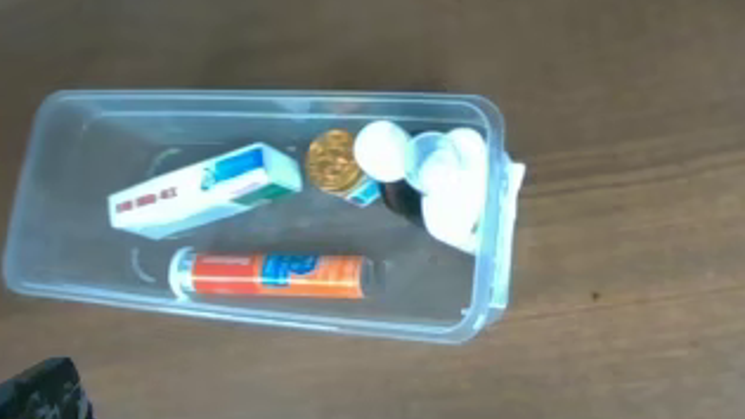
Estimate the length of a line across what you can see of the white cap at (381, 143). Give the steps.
Physical size ≈ 3.3 cm
Endpoints: (381, 121), (381, 181)
Size in pixels = 181 - 121 = 60 px
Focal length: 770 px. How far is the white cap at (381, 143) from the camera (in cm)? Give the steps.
Distance = focal length · physical size / size in pixels = 770 · 3.3 / 60 = 42.4 cm
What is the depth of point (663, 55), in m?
0.500
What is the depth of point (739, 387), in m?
0.436
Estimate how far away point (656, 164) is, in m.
0.483
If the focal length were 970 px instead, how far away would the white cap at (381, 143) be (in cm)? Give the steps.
Distance = focal length · physical size / size in pixels = 970 · 3.3 / 60 = 53.4 cm
